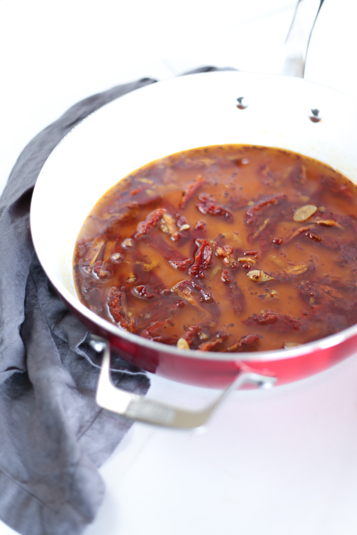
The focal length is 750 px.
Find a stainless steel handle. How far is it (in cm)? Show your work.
Pixel: (154, 407)
Endpoints: (97, 390), (272, 386)
Size in the image = √((272 - 97)² + (390 - 386)²) = 175 px
Real size ≈ 11.1 cm
Depth = focal length · real size / size in the image = 750 · 11.1 / 175 = 47.6 cm
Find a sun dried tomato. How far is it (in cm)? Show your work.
Pixel: (201, 259)
Endpoints: (197, 278), (205, 239)
Size in the image = √((205 - 197)² + (278 - 239)²) = 40 px
Real size ≈ 3.2 cm
Depth = focal length · real size / size in the image = 750 · 3.2 / 40 = 60.0 cm
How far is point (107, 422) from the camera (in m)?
0.535
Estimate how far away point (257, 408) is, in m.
0.545
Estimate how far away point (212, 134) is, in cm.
73.3
